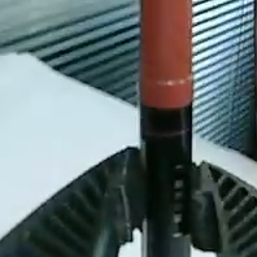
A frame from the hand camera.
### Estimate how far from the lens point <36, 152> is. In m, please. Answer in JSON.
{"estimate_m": 0.657}

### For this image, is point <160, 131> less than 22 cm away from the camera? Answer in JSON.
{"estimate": true}

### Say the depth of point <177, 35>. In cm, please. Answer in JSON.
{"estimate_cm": 12.9}

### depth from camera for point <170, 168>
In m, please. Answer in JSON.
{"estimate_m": 0.133}

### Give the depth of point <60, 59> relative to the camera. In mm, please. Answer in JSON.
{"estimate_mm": 949}

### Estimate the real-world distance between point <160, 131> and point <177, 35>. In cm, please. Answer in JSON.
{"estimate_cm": 2.2}

